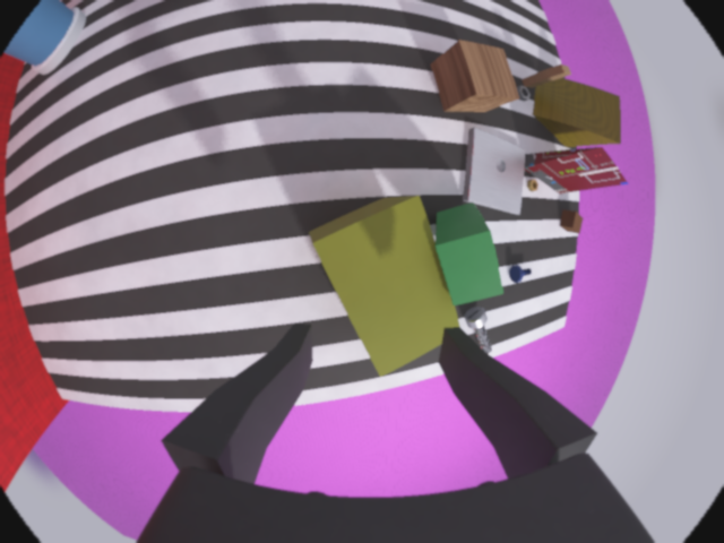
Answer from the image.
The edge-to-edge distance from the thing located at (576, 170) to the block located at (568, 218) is 2 centimetres.
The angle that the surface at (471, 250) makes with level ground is 32 deg.
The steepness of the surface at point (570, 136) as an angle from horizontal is 90 deg.
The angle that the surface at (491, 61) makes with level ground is 0 deg.
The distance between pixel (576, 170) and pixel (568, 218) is 8 centimetres.
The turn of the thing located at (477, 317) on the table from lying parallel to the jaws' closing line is 58 deg.
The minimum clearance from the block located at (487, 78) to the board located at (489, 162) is 2 centimetres.
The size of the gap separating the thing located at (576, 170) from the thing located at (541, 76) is 9 centimetres.
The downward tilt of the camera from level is 70 deg.
